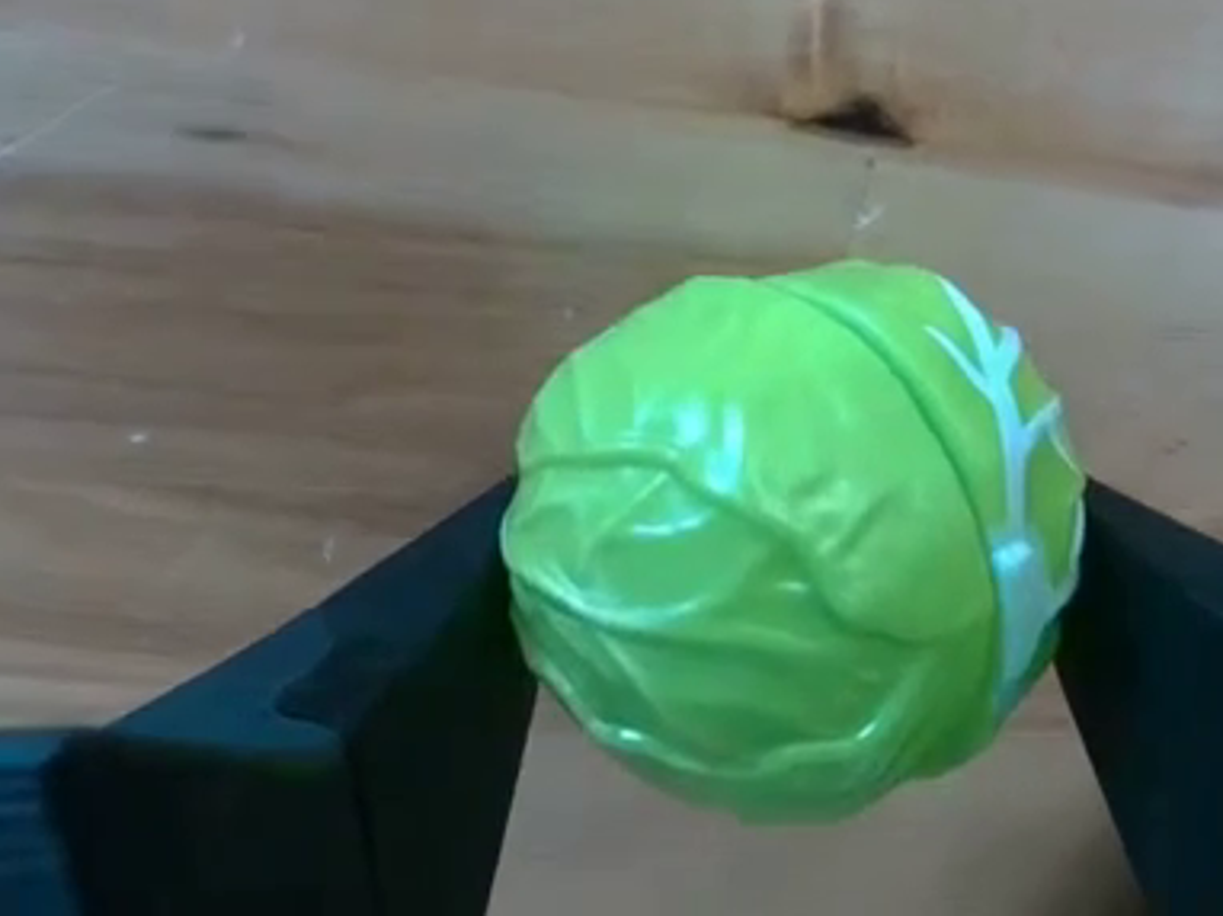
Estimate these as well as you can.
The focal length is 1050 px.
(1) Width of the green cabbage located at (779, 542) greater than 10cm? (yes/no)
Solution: No.
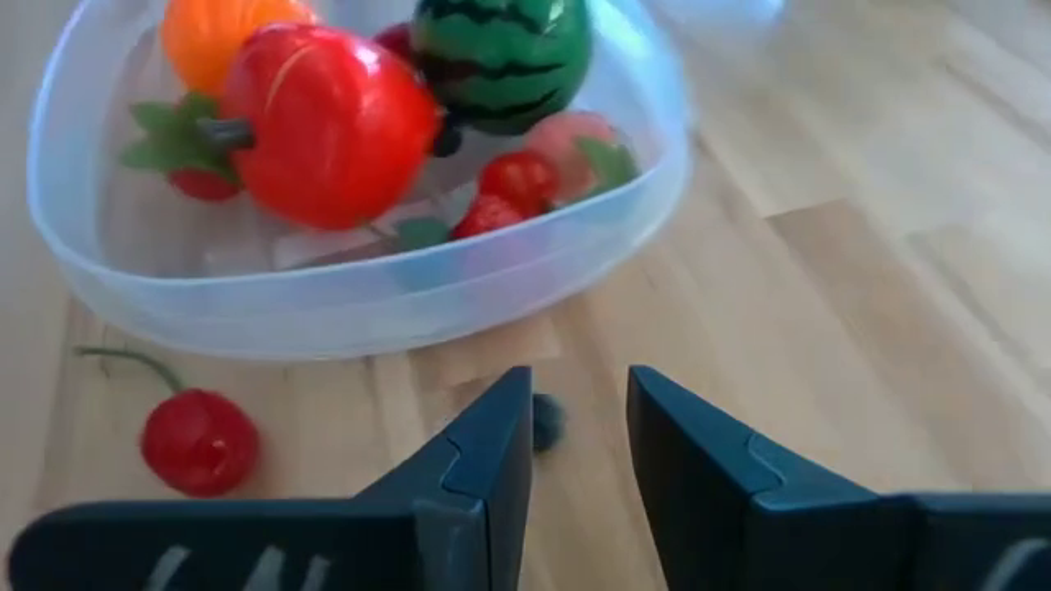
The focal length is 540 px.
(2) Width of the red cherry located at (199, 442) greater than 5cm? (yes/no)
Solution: No.
